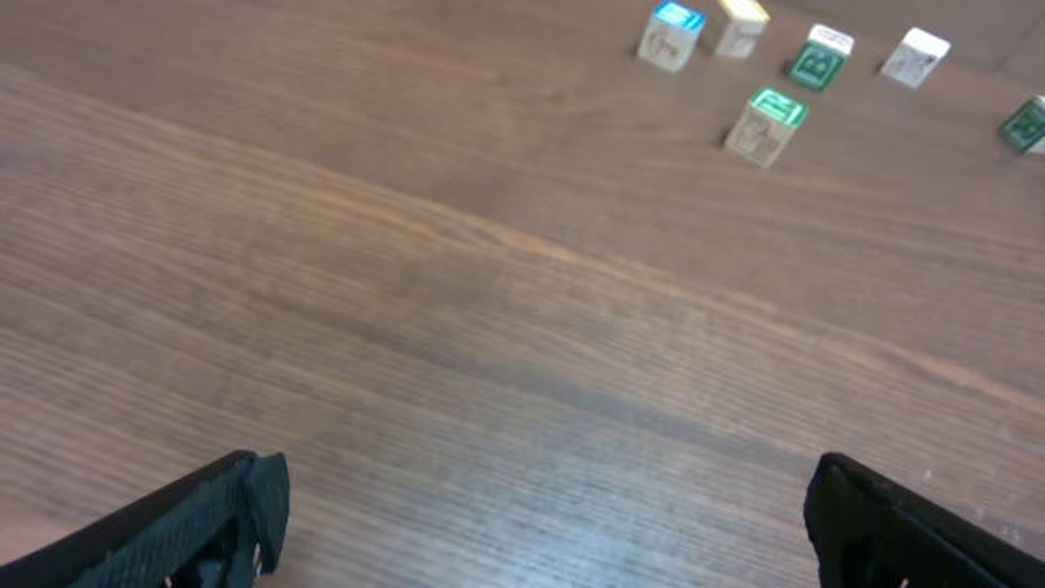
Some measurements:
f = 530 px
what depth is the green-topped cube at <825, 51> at ~369mm
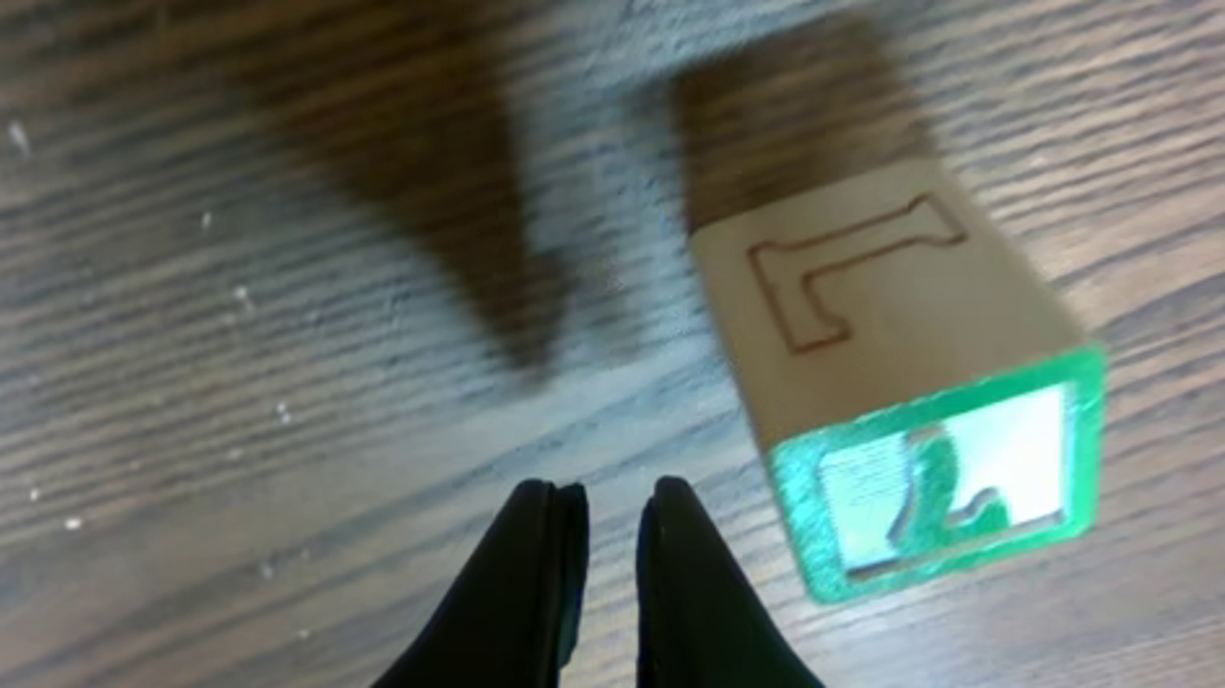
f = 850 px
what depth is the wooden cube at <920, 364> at ~72mm
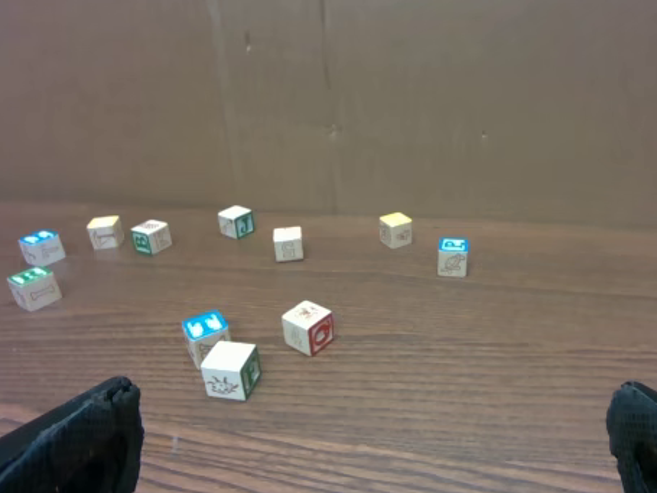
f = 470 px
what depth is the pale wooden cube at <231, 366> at ~333mm
